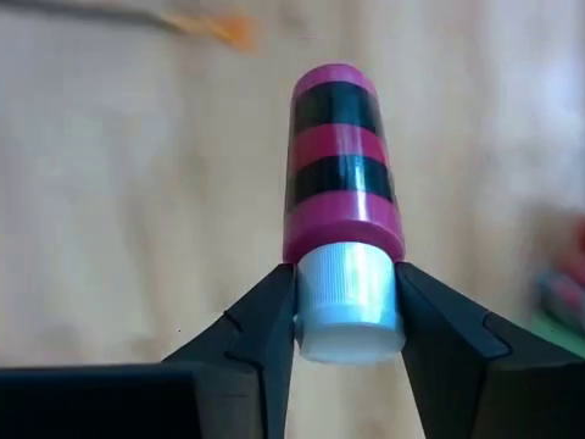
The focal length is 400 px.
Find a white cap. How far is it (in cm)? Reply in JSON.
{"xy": [347, 321], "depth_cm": 8.6}
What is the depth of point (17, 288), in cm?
25.2
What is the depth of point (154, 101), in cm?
25.0
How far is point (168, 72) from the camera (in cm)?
24.9
